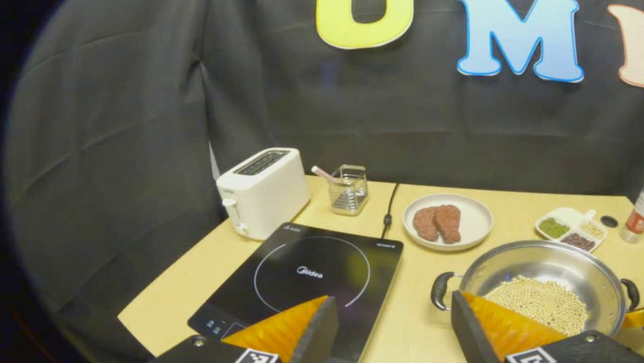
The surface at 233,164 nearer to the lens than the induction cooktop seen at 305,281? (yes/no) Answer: no
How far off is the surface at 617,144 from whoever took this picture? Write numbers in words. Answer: forty-one centimetres
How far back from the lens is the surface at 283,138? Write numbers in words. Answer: ninety-five centimetres
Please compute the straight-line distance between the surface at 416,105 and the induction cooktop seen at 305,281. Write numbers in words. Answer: fifty-nine centimetres
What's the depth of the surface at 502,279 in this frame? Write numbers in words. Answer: thirty-six centimetres
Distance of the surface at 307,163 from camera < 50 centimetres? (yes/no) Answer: no
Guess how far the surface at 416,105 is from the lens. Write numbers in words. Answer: sixty-nine centimetres
